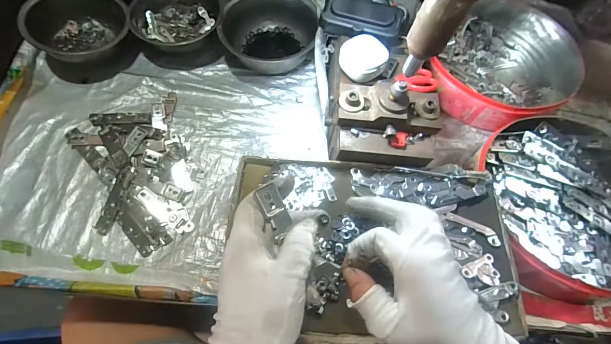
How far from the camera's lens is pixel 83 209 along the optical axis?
41.2cm

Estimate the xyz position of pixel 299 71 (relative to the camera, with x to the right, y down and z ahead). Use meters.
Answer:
(-0.011, -0.173, 0.547)

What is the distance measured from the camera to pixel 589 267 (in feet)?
1.415

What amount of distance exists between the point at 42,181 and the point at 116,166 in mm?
98

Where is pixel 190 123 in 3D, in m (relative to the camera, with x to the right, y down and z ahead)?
(-0.175, -0.074, 0.478)

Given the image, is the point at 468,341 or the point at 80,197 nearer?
the point at 468,341

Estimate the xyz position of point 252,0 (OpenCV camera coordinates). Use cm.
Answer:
(-8.7, -28.1, 51.8)

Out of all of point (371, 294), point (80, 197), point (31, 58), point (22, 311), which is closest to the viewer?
point (371, 294)

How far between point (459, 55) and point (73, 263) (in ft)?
2.206

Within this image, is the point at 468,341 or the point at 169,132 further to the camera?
the point at 169,132

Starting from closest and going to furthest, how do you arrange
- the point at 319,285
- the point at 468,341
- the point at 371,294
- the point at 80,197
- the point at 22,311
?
the point at 468,341, the point at 371,294, the point at 319,285, the point at 80,197, the point at 22,311

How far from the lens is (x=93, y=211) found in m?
0.411

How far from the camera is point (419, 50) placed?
0.919 ft

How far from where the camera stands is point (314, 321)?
32.1 centimetres

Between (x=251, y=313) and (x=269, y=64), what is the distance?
0.403 meters

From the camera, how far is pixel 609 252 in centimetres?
45.3

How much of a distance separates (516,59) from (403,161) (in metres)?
0.394

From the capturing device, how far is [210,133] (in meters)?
0.479

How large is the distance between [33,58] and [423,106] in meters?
0.590

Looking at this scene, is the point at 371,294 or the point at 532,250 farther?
the point at 532,250

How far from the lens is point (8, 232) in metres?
0.387

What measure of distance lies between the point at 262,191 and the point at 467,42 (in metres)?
0.516

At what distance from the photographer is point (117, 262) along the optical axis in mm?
382
